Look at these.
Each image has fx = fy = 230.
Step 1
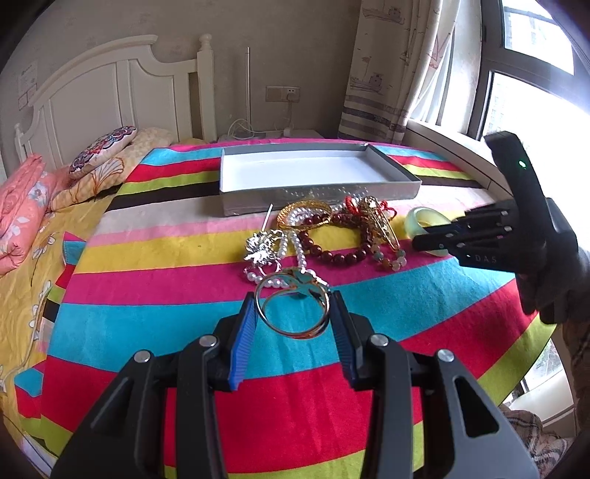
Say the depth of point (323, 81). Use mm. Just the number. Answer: 972
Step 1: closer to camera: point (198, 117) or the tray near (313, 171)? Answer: tray near (313, 171)
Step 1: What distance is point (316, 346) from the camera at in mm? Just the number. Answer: 152
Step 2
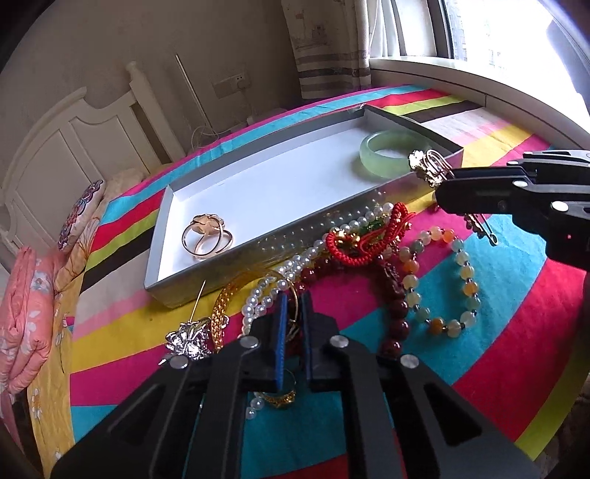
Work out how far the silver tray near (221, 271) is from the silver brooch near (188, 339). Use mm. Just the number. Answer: 53
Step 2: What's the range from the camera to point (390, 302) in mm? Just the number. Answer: 122
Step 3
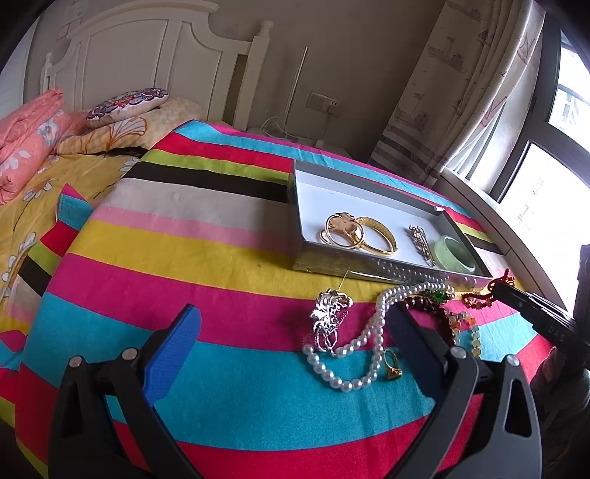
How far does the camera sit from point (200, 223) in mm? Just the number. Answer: 199
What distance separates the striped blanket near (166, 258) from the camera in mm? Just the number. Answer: 159
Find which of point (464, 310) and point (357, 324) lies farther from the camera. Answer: point (464, 310)
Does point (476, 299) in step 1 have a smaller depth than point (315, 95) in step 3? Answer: Yes
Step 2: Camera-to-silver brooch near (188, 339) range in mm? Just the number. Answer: 126
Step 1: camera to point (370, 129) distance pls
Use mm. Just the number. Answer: 848
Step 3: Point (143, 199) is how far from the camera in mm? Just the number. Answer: 200
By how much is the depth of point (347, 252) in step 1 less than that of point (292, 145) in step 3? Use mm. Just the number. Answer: 223
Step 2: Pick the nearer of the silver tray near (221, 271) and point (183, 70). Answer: silver tray near (221, 271)
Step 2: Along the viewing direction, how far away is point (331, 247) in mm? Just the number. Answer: 135
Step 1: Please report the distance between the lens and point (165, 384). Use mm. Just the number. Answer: 59
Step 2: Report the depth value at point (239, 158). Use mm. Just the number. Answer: 268
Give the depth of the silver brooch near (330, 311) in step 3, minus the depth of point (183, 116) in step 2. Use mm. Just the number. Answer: -702
